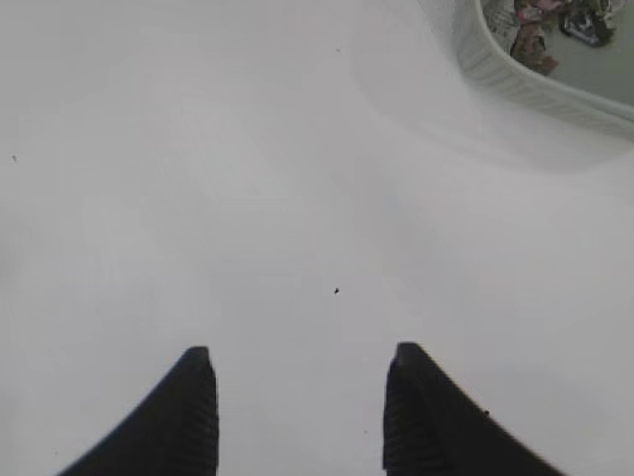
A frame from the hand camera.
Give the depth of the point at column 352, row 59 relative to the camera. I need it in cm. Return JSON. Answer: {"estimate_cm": 32.6}
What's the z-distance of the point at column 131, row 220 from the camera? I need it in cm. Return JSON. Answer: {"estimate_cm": 33.1}
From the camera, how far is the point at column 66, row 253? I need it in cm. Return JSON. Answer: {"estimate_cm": 33.2}
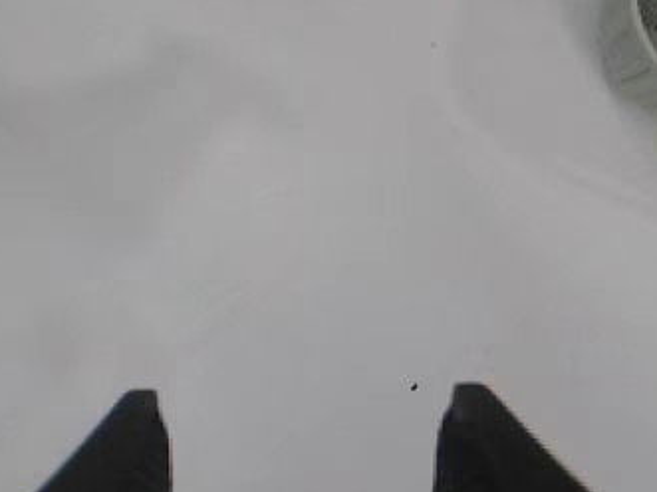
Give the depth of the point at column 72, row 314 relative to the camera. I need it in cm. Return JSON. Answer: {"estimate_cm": 37.1}
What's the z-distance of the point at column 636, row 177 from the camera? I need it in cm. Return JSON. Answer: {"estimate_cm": 36.1}
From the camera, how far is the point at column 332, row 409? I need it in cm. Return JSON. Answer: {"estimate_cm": 36.7}
